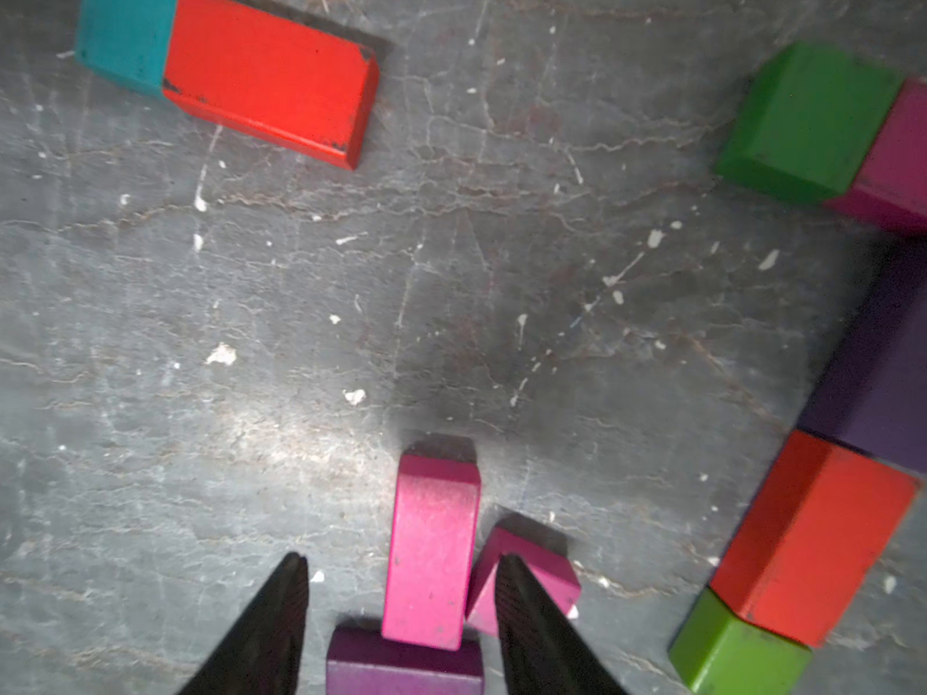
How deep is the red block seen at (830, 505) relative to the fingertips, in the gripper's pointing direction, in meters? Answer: 0.027 m
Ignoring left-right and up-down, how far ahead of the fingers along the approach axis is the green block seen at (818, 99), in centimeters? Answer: 6.0 cm
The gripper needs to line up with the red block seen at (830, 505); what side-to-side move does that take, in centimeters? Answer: 13.1 cm right
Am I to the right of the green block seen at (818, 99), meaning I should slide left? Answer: no
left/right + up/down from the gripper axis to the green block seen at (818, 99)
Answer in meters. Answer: 0.110 m right, then 0.097 m up
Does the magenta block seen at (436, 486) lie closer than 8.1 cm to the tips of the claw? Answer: yes
